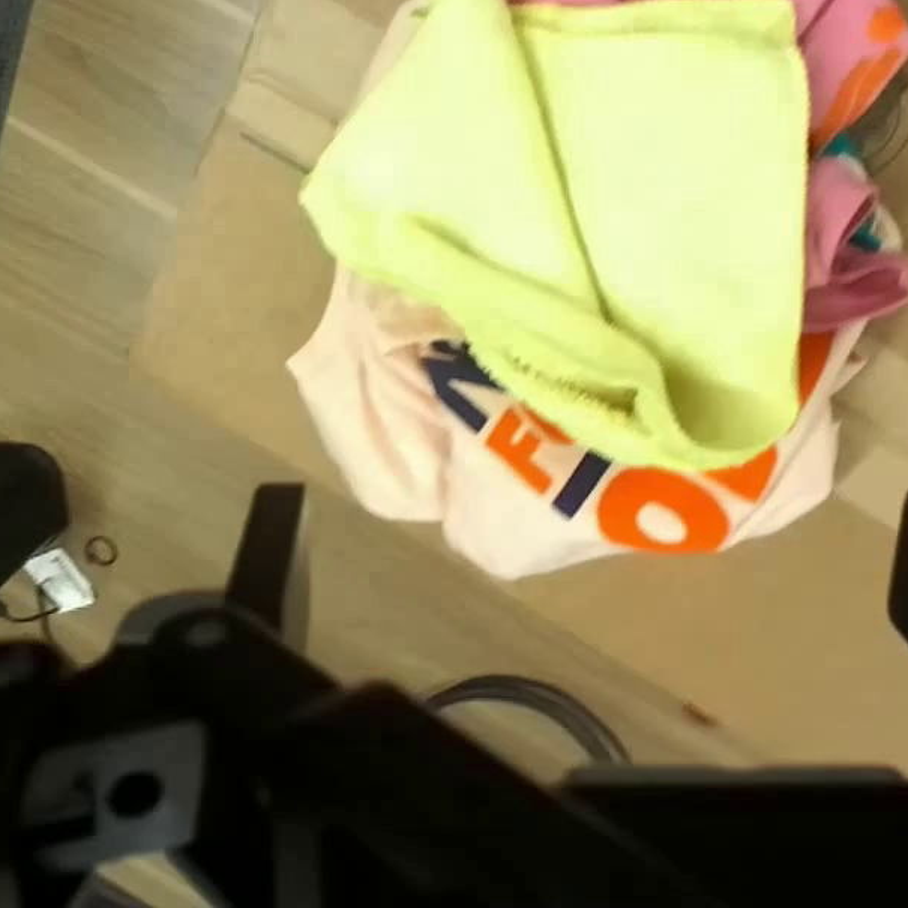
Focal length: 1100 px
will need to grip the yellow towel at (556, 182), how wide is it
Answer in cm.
18.0cm.
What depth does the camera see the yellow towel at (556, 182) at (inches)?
15.1in.
